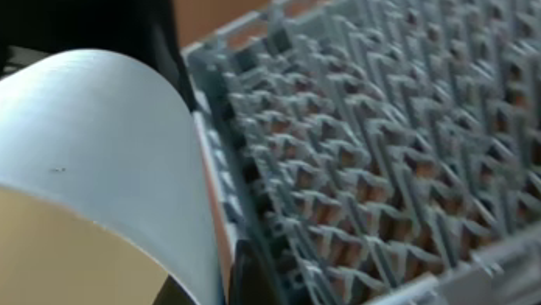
Operator: What depth would a depth sensor at the camera report for pixel <443, 257> (mm)?
Robot: 474 mm.
Operator: Need to know if pixel <439, 203> is further from the camera than pixel <328, 101>.
Robot: No.
Operator: Depth order question: does pixel <72, 167> come after pixel <328, 246> going away from the camera?
Robot: No.
Operator: Which one is farther, camera-wise: pixel <299, 16> or pixel <422, 304>?
Robot: Pixel <299, 16>.
